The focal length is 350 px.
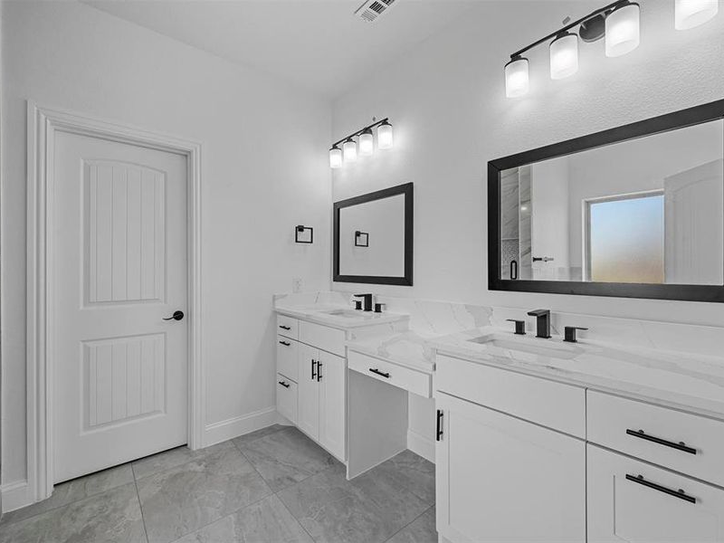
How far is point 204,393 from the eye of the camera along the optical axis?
7.67ft

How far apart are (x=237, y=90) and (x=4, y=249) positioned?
173 cm

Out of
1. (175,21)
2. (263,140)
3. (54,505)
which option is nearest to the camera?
(54,505)

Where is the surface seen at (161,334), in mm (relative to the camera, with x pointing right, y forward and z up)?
(-1335, 2253, -419)

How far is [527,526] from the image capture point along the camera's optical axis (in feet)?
4.15

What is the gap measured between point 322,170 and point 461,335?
1896 mm

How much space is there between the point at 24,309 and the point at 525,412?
2.39 meters

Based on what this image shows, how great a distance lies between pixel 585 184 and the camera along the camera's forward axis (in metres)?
1.65

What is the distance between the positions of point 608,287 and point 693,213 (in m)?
0.39

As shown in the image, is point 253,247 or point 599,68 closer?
point 599,68

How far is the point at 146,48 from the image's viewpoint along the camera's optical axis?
6.95 feet

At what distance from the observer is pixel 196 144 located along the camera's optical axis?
2.31 metres

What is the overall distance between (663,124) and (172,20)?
2577 mm

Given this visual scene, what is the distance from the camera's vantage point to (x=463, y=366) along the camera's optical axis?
4.70 feet

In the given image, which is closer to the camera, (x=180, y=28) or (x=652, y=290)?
(x=652, y=290)

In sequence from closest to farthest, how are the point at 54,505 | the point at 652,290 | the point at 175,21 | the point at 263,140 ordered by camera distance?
the point at 652,290
the point at 54,505
the point at 175,21
the point at 263,140

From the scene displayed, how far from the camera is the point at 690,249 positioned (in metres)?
1.39

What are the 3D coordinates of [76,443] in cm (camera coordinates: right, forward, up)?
(-166, 195, -100)

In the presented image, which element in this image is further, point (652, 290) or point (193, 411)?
point (193, 411)

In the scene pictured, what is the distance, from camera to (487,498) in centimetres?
137

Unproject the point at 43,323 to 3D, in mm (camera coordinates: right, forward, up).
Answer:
(-1687, 1766, -277)

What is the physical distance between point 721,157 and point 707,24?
0.49m

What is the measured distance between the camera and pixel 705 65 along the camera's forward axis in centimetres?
134
